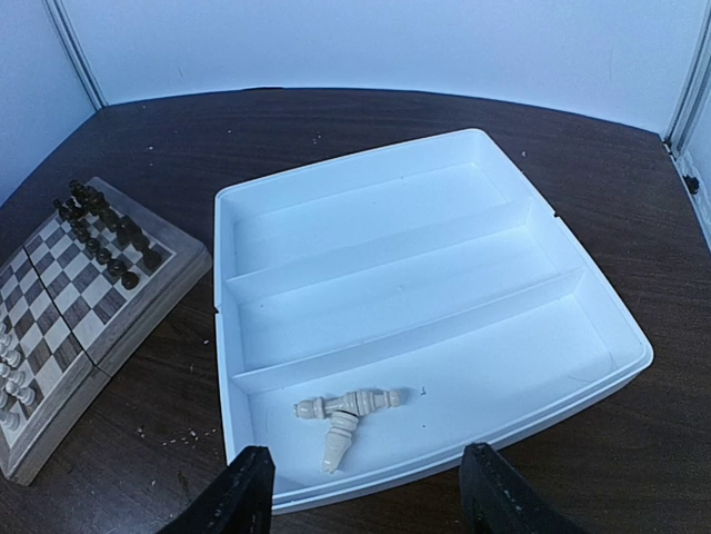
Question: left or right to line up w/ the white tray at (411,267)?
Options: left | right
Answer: right

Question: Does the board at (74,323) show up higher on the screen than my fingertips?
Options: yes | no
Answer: yes

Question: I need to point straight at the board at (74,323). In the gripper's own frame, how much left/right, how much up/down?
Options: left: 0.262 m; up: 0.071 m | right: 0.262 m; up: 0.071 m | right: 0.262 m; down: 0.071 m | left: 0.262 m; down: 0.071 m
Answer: left: 0.262 m; down: 0.071 m

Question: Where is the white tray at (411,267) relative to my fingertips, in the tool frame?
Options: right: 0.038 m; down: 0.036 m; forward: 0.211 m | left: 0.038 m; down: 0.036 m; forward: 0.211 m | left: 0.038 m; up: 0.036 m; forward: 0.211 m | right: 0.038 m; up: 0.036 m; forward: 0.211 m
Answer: right: 0.038 m; down: 0.036 m; forward: 0.211 m

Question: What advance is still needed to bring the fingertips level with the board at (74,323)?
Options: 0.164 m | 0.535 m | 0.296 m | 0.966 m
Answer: 0.164 m

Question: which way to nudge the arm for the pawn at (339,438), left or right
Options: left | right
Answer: left

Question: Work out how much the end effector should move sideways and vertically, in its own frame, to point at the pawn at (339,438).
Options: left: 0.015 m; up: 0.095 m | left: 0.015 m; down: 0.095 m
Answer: left: 0.015 m; down: 0.095 m

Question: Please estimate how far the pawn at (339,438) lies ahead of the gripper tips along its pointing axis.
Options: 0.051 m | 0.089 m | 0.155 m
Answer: 0.089 m

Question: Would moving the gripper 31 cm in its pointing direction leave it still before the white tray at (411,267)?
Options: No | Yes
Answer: No

